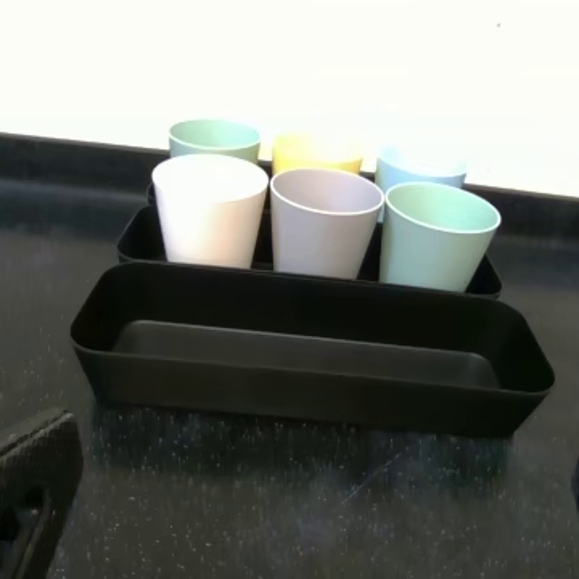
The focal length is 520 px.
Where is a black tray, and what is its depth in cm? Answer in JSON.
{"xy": [203, 338], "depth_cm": 33.7}
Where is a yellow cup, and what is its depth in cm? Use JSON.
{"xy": [303, 150], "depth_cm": 42.4}
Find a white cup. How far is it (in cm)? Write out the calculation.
Pixel: (209, 185)
Edge pixels: (158, 205), (259, 213)
Size in the image = sqrt((259 - 158)**2 + (213 - 205)**2) = 101 px
Physical size ~ 6.5 cm
Distance = focal length * physical size / size in the image = 520 * 6.5 / 101 = 33.5 cm
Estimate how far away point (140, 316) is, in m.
0.34
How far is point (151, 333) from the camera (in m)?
0.34
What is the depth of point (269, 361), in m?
0.33
